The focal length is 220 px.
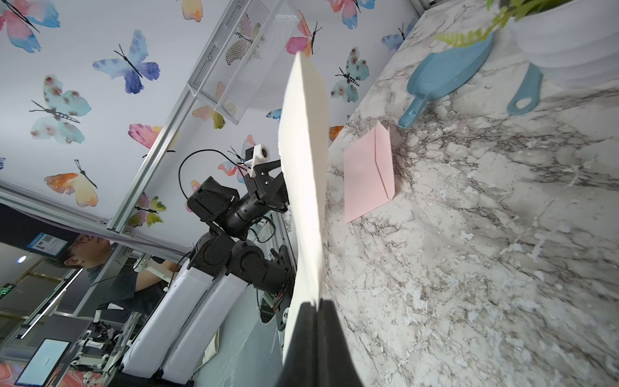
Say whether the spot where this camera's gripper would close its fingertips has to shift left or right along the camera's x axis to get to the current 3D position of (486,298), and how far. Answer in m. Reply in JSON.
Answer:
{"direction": "right", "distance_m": 0.183}

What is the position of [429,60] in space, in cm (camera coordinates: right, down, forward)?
(25.9, -26.7, 47.2)

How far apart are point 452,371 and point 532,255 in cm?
13.5

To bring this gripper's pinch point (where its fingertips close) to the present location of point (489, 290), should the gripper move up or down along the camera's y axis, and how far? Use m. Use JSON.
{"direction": "down", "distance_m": 0.046}

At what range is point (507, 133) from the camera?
11.28 inches

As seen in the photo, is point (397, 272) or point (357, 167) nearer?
point (397, 272)

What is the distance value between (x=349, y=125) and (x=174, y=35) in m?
0.505

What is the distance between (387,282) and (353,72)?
23.78 inches

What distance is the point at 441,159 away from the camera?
34.4 centimetres

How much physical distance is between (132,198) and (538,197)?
0.839 m

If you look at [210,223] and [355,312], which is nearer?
[355,312]

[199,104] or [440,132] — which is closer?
[440,132]

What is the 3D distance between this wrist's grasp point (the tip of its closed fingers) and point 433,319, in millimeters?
232

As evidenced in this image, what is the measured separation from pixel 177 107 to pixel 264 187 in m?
0.373

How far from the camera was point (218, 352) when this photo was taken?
616mm

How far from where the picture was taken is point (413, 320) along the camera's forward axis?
0.886 ft

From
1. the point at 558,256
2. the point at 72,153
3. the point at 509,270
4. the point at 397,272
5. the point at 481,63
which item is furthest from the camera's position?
the point at 72,153

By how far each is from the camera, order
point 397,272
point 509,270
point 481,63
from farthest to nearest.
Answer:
point 481,63 > point 397,272 > point 509,270

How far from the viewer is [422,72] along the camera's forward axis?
1.534 feet

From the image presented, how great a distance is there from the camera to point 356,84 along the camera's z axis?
2.313ft

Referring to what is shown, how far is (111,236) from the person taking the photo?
24.31 inches

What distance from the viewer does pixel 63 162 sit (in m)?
0.565

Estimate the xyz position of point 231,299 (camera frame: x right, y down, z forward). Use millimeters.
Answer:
(-154, 196, 421)

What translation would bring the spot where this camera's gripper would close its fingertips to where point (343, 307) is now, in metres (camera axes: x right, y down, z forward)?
(0.055, 0.129, 0.266)

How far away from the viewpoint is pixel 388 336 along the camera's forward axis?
28.6 centimetres

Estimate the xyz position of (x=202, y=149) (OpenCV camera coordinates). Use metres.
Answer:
(-0.331, -0.122, 0.659)

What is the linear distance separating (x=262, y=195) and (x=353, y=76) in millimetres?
524
